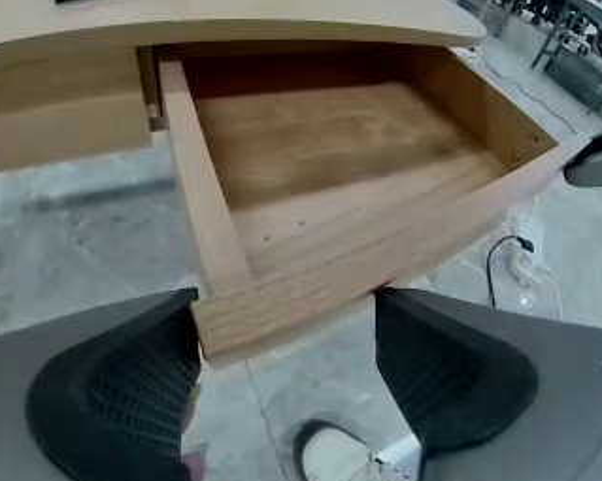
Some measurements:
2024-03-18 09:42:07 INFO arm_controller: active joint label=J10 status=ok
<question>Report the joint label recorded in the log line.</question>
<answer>The joint label recorded is J10.</answer>
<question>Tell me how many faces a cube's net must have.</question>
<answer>A cube's net must have six square faces.</answer>
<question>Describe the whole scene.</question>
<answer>An empty wooden drawer is pulled out from under a light wood desk, with dark ridged gripper fingers at its front edge. Below is a grey marbled floor with a white shoe, and cables lie on the right. More furniture and clutter can be seen in the background at the top right.</answer>
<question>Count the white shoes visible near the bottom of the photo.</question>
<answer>There is one white shoe visible.</answer>
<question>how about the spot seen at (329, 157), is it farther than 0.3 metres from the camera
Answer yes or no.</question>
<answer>No</answer>
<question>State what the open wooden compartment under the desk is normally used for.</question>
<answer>Storing small items.</answer>
